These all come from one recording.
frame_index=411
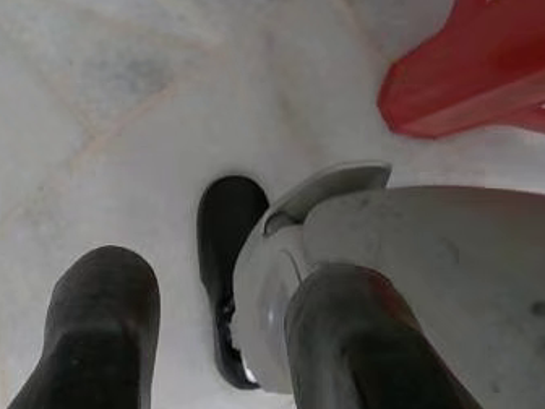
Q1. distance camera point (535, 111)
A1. 547 millimetres.

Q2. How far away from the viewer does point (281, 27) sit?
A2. 635 millimetres.

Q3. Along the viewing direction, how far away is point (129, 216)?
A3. 620 millimetres.

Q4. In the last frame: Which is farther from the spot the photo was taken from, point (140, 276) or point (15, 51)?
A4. Point (15, 51).

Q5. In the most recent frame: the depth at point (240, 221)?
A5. 613 millimetres.

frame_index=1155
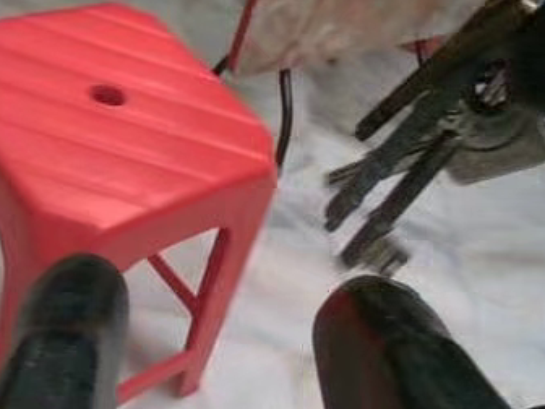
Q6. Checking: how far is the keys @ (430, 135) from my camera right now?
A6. 144 millimetres.

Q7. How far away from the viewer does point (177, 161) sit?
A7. 575 millimetres.

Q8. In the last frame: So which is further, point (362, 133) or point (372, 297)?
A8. Point (362, 133).

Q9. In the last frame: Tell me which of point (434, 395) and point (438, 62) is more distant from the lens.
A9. Point (438, 62).

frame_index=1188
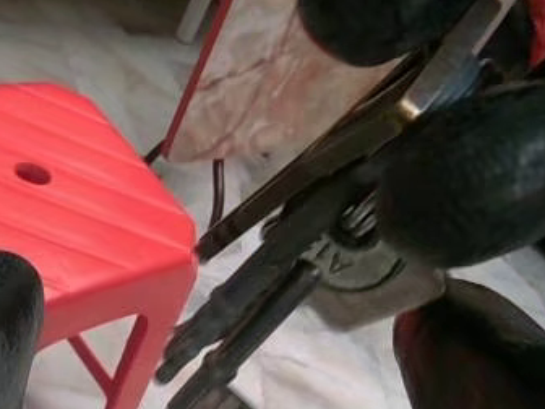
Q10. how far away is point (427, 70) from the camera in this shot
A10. 85 millimetres.

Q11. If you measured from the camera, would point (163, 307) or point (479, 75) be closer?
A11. Point (479, 75).

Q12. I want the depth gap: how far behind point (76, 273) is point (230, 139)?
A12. 630 millimetres.

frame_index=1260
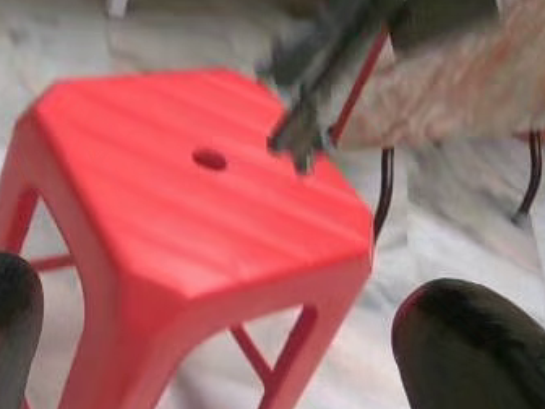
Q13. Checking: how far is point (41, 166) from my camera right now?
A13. 556 millimetres.

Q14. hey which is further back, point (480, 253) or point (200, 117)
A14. Point (480, 253).

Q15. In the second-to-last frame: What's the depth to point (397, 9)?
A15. 76 millimetres.

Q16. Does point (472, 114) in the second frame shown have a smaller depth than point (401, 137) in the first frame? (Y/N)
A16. Y.

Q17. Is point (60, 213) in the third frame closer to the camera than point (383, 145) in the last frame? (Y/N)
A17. Y.

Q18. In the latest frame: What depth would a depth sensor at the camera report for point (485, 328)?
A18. 87 millimetres.

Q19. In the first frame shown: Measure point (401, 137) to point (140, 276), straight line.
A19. 576 millimetres.

